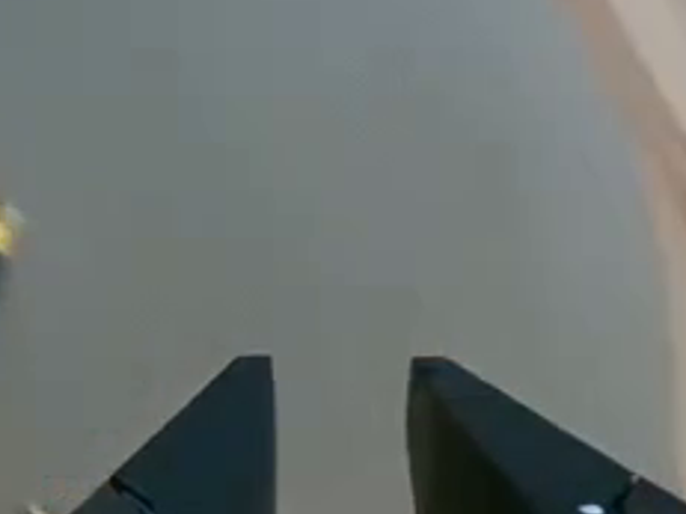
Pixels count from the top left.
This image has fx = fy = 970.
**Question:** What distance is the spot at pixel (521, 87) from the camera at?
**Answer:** Approximately 9.4 inches.

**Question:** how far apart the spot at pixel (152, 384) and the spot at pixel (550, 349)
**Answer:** Approximately 3.7 inches.

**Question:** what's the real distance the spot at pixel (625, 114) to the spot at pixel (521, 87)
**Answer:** Approximately 1.1 inches.

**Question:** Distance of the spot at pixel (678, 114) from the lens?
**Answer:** Approximately 9.6 inches.

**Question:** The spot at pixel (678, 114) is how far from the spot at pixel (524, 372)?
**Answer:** Approximately 2.9 inches.

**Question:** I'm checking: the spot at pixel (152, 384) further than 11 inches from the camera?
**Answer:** No.

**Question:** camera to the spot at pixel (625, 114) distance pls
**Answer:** Approximately 9.5 inches.

